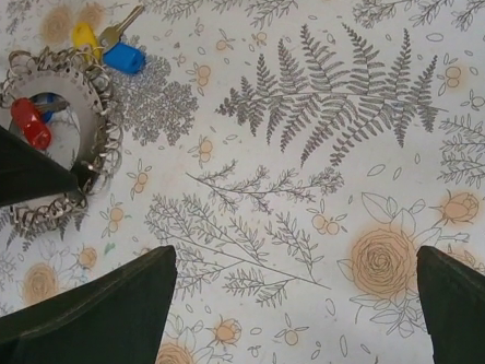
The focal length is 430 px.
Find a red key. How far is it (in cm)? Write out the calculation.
Location: (25, 114)
Opposite edges: (17, 99), (45, 149)
Size in the image = √((45 - 17)² + (149 - 99)²) = 57 px
Physical size ≈ 5.3 cm
Distance = focal length · physical size / size in the image = 430 · 5.3 / 57 = 40.0 cm
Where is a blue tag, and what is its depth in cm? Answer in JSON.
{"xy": [125, 58], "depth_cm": 34.8}
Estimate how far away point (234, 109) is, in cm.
31.5
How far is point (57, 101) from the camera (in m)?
0.382
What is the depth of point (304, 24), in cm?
30.4
